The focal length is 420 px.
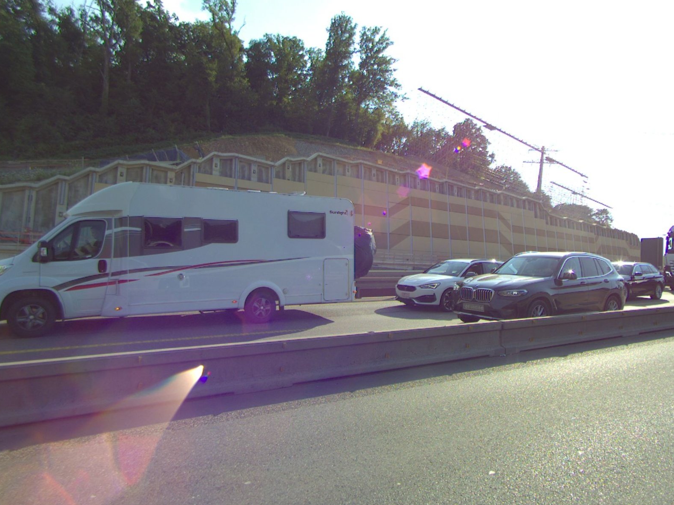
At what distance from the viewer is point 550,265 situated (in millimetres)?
9657

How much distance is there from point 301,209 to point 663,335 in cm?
782

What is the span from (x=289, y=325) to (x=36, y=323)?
4412 mm

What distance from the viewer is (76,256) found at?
7.26 meters

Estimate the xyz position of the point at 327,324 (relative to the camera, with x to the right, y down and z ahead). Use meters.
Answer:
(-0.21, 1.48, 8.93)

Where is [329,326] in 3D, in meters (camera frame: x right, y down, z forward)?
(-0.15, 1.44, 8.52)

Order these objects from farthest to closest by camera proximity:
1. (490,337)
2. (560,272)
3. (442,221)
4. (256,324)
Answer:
1. (442,221)
2. (560,272)
3. (256,324)
4. (490,337)

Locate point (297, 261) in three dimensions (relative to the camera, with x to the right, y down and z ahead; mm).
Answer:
(-889, 192, 9352)

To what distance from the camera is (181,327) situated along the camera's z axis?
7.94m

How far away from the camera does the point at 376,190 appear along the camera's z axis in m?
64.3

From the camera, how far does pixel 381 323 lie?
9.04 m

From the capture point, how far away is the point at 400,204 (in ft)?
220

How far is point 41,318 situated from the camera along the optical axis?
702cm

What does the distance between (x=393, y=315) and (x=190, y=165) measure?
4341 centimetres

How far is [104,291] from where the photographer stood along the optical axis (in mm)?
7476

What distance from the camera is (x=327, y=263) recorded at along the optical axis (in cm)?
973

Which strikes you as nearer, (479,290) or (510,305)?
(510,305)

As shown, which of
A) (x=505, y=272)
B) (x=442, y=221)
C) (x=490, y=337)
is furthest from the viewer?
(x=442, y=221)

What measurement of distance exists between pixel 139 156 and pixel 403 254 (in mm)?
36603

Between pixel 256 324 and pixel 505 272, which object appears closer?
pixel 256 324

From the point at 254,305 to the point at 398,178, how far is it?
205 feet

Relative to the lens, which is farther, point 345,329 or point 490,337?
point 345,329

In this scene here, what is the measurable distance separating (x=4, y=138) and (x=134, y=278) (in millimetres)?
67189
